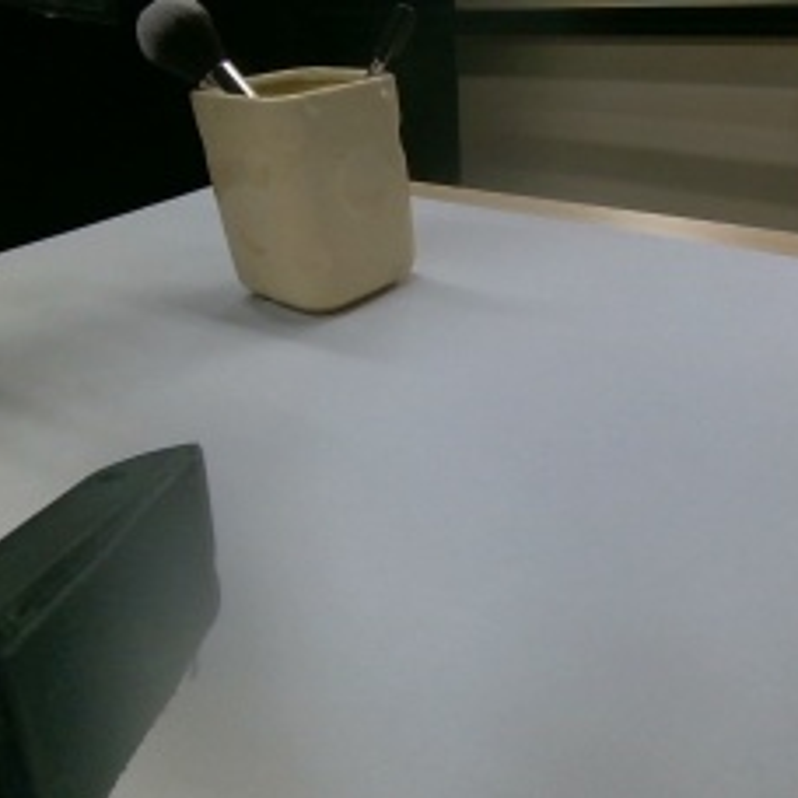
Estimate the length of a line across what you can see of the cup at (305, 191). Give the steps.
Real span ≈ 9.6 cm
Opposite edges: (217, 206), (403, 175)
Span in the image = √((403 − 217)² + (206 − 175)²) = 189 px
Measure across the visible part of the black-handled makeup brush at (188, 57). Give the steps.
Real span ≈ 2.8 cm
Opposite edges: (169, 69), (220, 39)
Span in the image = √((220 − 169)² + (69 − 39)²) = 59 px
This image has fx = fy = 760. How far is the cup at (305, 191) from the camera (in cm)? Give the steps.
Depth = focal length × real span / span in the image = 760 × 9.6 / 189 = 38.6 cm
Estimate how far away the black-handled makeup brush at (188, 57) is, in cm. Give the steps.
Depth = focal length × real span / span in the image = 760 × 2.8 / 59 = 36.1 cm
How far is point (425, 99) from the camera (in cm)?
131.1
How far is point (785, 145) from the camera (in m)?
1.411
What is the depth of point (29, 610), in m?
0.058
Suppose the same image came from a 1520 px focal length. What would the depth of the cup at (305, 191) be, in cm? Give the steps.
Depth = focal length × real span / span in the image = 1520 × 9.6 / 189 = 77.2 cm
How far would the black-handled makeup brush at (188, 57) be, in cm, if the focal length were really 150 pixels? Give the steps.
Depth = focal length × real span / span in the image = 150 × 2.8 / 59 = 7.1 cm
